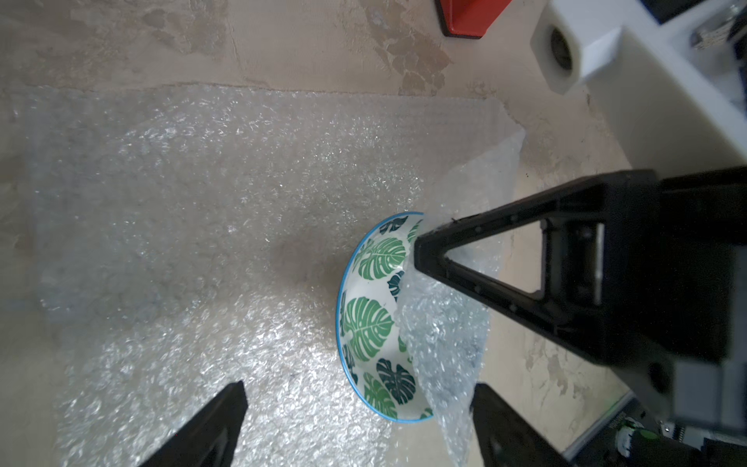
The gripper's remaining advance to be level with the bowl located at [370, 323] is 85 mm.
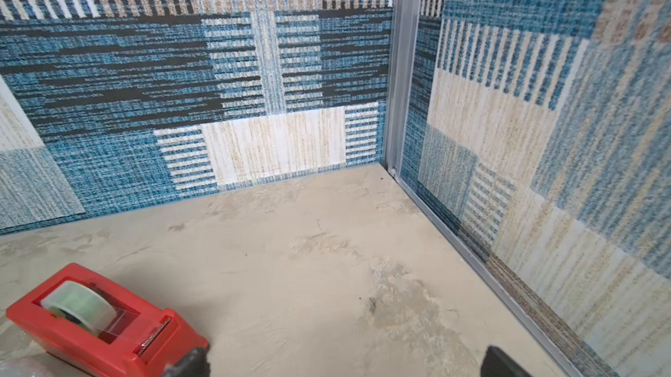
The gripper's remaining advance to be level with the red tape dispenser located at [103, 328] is 108 mm.
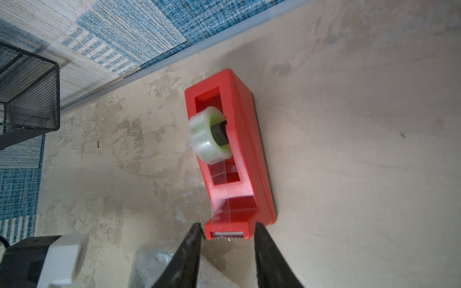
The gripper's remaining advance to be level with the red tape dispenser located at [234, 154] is 67 mm.
